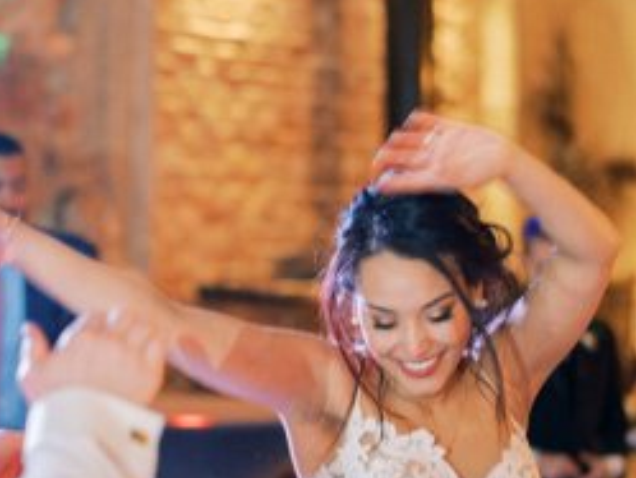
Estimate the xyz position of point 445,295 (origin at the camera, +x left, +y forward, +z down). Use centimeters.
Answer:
(-18, 310, 8)

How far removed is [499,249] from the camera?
327 cm

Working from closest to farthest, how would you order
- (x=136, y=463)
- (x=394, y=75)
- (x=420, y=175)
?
(x=136, y=463)
(x=420, y=175)
(x=394, y=75)

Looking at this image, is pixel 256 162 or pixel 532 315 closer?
pixel 532 315

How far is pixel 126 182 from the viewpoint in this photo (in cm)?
748

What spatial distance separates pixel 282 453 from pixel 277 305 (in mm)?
2294

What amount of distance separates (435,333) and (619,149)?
323 inches

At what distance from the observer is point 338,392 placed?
322cm

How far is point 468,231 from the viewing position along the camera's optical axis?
3.17 meters

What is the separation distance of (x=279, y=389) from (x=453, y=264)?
0.31 metres

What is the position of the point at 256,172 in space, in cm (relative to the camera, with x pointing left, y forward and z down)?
(23, 802, -25)

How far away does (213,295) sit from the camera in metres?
7.78

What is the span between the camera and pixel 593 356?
19.8 ft

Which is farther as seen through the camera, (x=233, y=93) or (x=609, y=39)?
(x=609, y=39)

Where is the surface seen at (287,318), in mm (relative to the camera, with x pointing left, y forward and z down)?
(114, 7983, 296)

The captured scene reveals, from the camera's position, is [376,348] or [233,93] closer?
[376,348]

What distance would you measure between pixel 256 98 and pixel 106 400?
6244mm

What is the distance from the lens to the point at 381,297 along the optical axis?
10.2 feet

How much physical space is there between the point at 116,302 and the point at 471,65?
22.8ft

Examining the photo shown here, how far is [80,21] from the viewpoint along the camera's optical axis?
737 centimetres

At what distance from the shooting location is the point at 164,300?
2.86 metres

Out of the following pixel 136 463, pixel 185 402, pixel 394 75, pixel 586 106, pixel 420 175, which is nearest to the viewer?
pixel 136 463

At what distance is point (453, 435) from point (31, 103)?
4.21m
